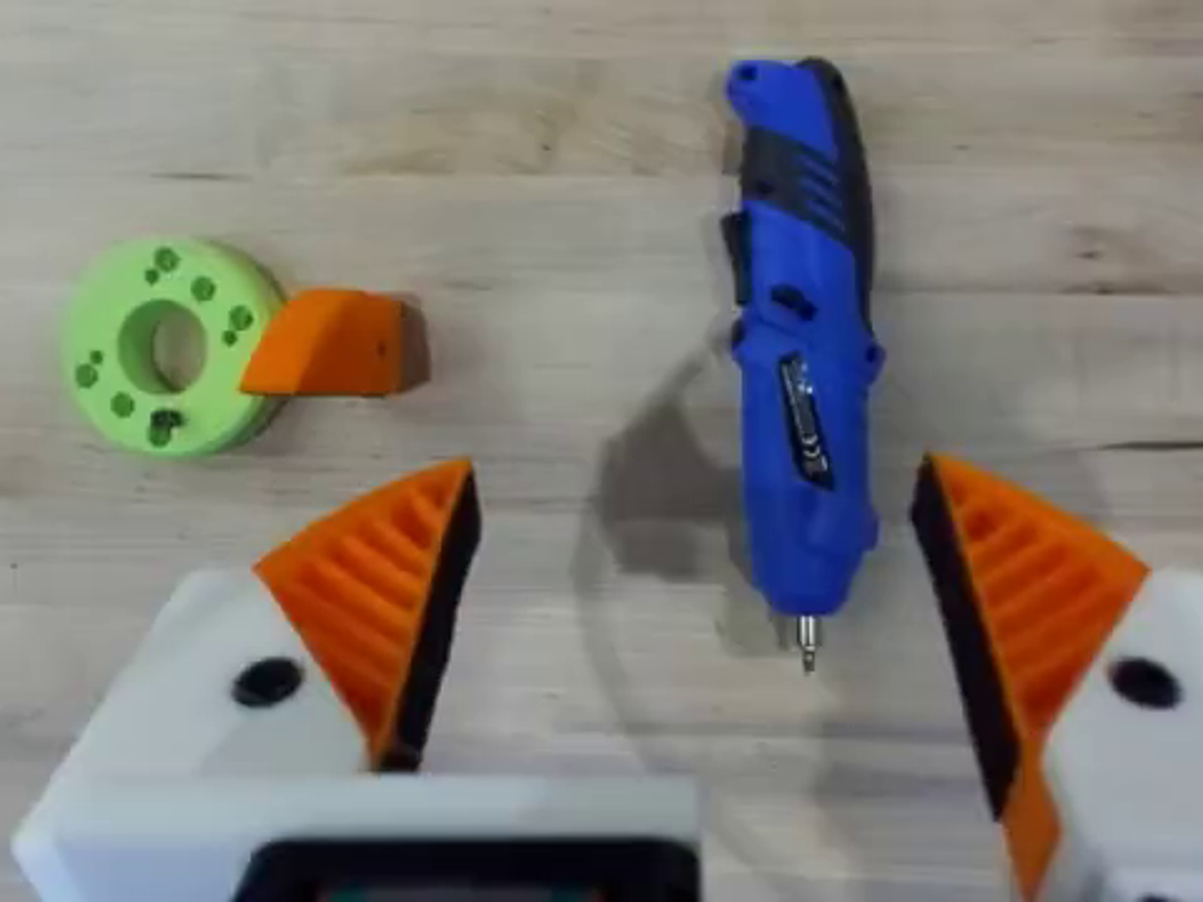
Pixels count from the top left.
How long is the screwdriver at pixel (798, 339) physically?
Answer: 20.0 cm
Jaw opening for the screwdriver at pixel (798, 339)?
Answer: 5.3 cm
